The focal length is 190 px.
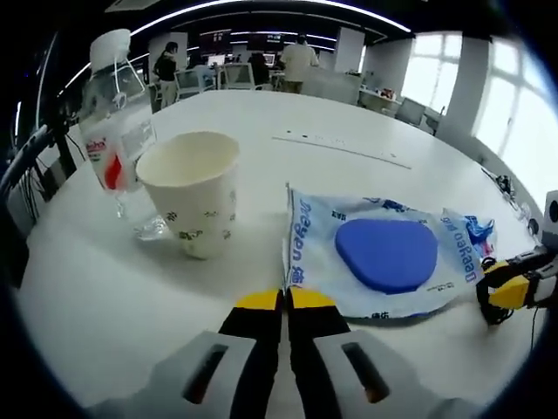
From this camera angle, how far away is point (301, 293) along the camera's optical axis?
0.097 metres

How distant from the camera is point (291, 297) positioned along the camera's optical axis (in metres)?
0.094

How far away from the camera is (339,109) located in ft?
1.991

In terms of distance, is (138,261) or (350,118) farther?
(350,118)

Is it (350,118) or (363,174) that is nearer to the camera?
(363,174)

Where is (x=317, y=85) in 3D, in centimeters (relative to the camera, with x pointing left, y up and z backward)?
(-25.9, 96.5, -121.1)

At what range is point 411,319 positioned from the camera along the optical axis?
4.22 inches

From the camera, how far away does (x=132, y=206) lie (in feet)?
0.351

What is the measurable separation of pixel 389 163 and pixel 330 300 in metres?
0.316

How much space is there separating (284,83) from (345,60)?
11.141ft

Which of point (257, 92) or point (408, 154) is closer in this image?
point (408, 154)

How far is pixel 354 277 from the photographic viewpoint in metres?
0.130

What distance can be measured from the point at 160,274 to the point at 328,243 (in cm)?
14.4

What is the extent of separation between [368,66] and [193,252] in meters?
6.645

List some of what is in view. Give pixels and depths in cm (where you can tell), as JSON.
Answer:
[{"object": "white table", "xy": [349, 113], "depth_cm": 57.4}, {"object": "paper cup", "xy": [193, 192], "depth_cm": 8.4}, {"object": "clear water bottle", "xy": [118, 140]}, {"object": "wipes pack", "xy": [377, 257], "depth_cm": 13.5}]

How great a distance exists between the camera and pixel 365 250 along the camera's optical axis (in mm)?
140

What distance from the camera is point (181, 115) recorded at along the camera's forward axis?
1.382 ft

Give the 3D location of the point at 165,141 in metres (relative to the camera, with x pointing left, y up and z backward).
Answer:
(0.089, 0.049, -0.109)
